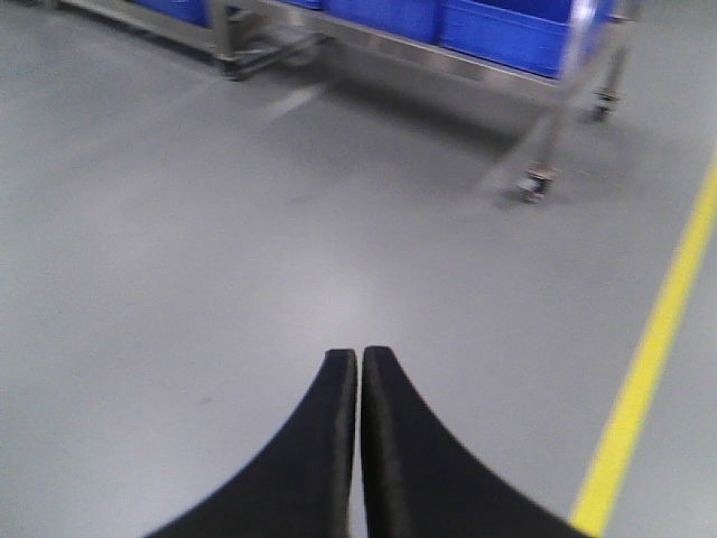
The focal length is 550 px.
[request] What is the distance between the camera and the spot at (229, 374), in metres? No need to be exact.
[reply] It's about 1.30 metres away.
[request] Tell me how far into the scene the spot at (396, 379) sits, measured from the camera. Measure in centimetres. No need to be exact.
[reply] Its depth is about 11 centimetres.
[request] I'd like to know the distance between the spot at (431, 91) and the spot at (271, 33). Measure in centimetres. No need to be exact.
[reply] Somewhere around 96 centimetres.
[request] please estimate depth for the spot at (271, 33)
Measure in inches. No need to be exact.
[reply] 114 inches from the camera.
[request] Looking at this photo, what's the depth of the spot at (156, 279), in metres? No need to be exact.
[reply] The camera is 1.53 metres from the spot at (156, 279).
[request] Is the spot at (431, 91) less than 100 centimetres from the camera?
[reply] no
